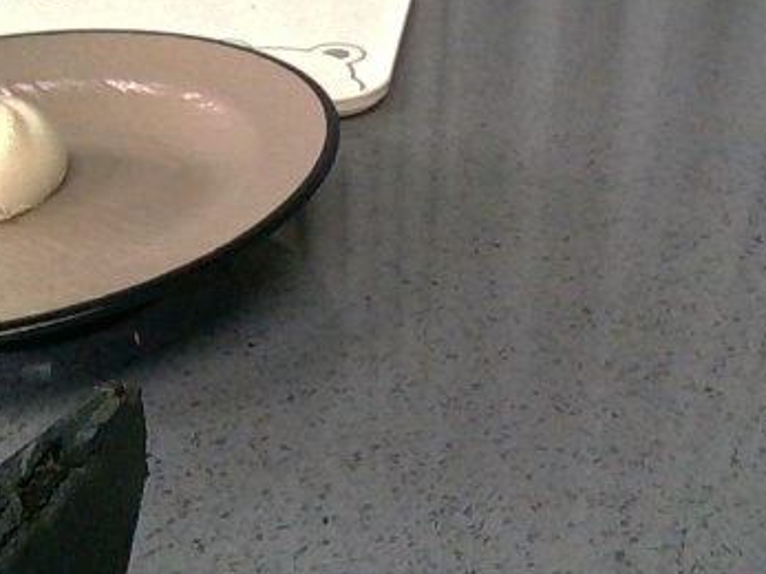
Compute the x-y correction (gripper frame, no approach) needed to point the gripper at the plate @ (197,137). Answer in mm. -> 95 millimetres left, then 82 millimetres down.
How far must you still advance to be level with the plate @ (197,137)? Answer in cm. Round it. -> Around 25 centimetres.
